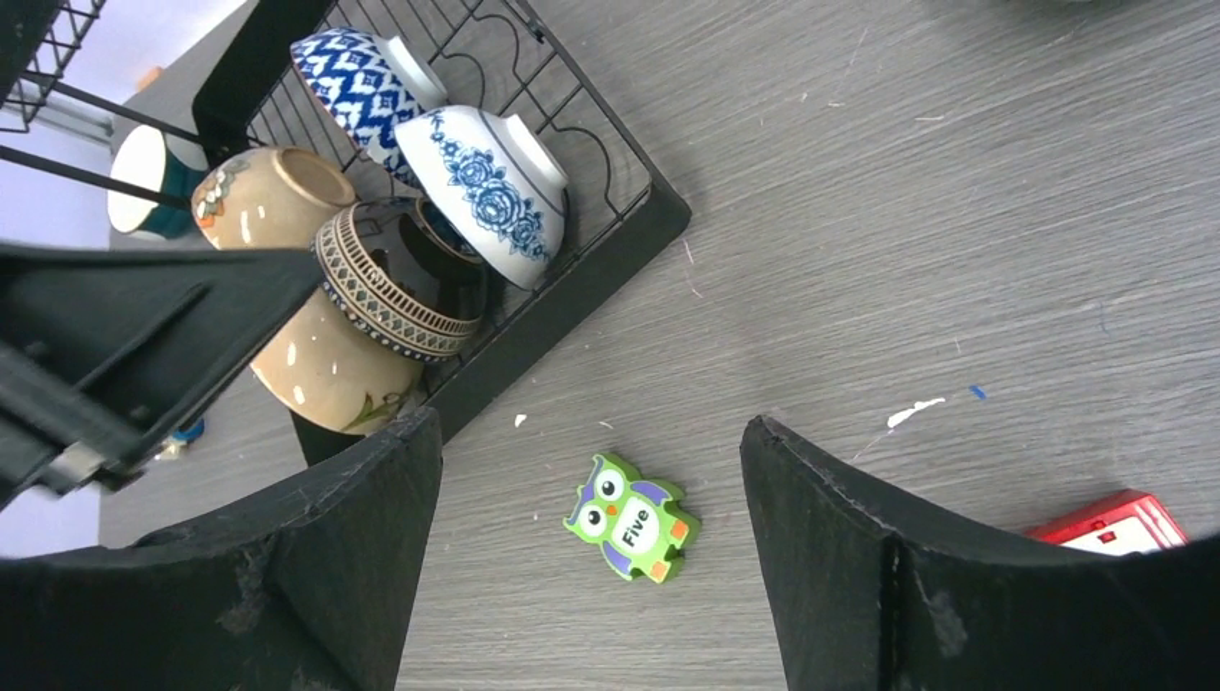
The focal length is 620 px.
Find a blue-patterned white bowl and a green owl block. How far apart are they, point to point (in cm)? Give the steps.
Blue-patterned white bowl: at (374, 87), depth ≈ 37.6 cm
Green owl block: at (629, 518), depth ≈ 34.1 cm
Difference across the image ≈ 29.6 cm
Depth difference = 37.6 − 34.1 = 3.5 cm
Distance = √(difference across the image² + depth difference²) = √(29.6² + 3.5²) = 29.8 cm
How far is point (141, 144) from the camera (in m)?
0.602
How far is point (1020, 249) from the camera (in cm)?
28.1
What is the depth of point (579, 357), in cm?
39.3
